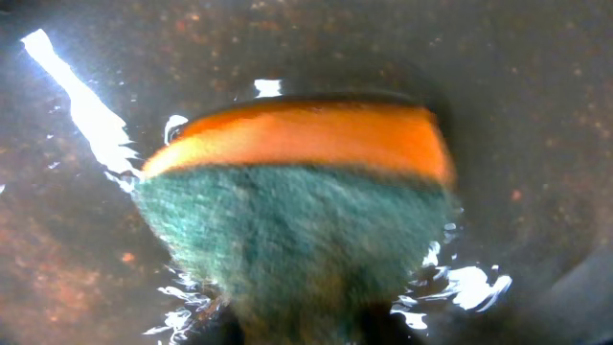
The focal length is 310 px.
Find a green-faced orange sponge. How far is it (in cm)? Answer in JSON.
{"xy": [294, 200], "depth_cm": 6.6}
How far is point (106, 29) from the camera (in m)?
0.068
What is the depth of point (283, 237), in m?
0.068
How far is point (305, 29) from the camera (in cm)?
6.8
